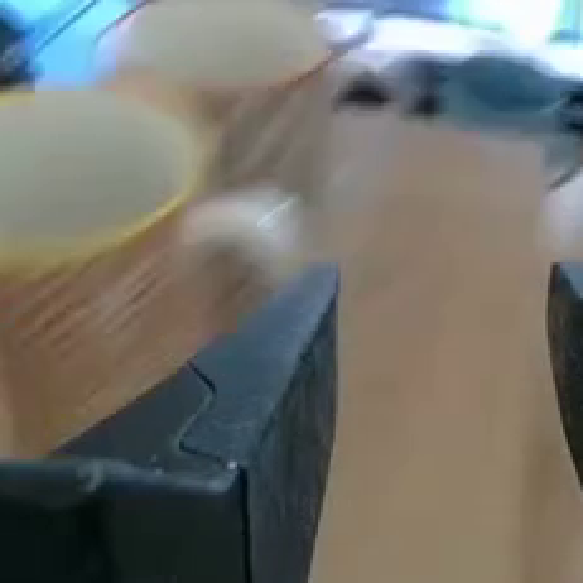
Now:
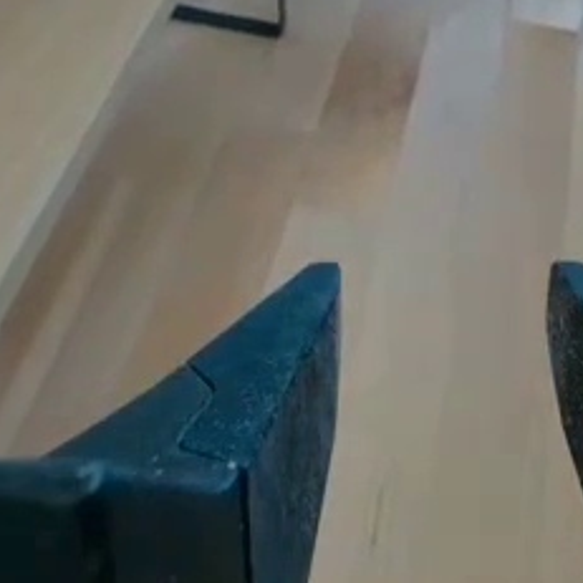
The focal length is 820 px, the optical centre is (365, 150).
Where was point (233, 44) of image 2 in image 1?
hidden
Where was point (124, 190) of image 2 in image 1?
hidden
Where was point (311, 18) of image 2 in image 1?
hidden
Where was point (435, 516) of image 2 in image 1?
out of view
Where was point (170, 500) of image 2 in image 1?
on the gripper
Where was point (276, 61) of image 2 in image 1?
hidden
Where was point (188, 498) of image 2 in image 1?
on the gripper
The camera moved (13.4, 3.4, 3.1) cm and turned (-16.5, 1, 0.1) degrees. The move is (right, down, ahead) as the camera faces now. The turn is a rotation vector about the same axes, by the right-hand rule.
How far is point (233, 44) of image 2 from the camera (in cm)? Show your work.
Match in image 1: hidden, so can't triangulate
Depth ~ 49.4 cm
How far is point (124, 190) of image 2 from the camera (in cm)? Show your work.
Match in image 1: hidden, so can't triangulate
Depth ~ 42.3 cm
